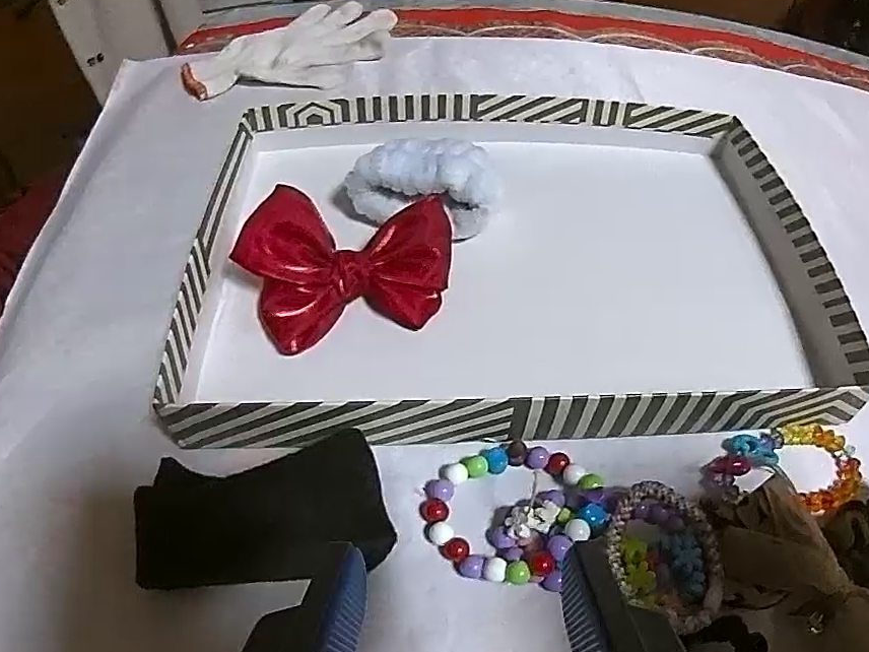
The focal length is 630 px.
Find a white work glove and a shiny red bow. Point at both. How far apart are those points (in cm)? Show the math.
White work glove: pixel (304, 53), depth ≈ 44.8 cm
Shiny red bow: pixel (310, 277), depth ≈ 28.9 cm
Gap across the image ≈ 23.6 cm
Depth gap = 44.8 - 28.9 = 15.9 cm
Distance = sqrt(gap across the image^2 + depth gap^2) = sqrt(23.6^2 + 15.9^2) = 28.5 cm
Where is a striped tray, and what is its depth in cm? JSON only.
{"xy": [846, 379], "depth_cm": 27.3}
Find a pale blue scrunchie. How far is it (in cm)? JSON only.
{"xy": [400, 173], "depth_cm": 30.8}
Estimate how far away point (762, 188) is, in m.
0.34
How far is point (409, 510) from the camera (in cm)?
24.8
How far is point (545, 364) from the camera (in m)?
0.29
